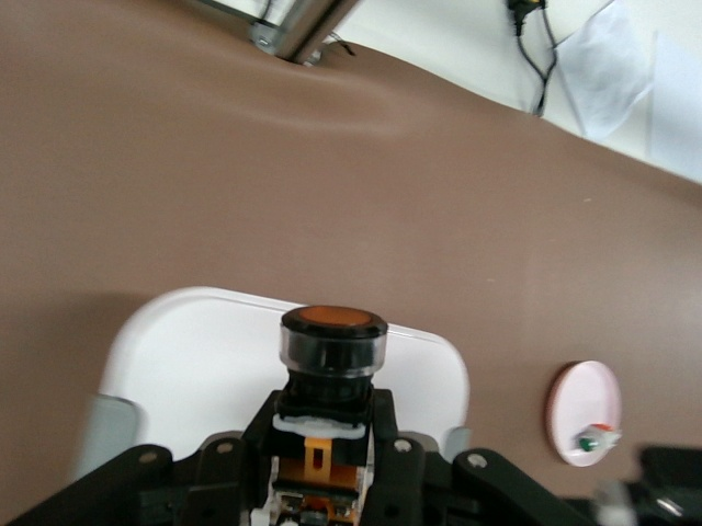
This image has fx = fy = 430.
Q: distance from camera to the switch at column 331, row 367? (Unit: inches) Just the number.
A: 4.9
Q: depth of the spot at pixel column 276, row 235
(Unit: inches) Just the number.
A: 19.7
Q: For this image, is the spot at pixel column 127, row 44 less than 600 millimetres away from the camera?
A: yes
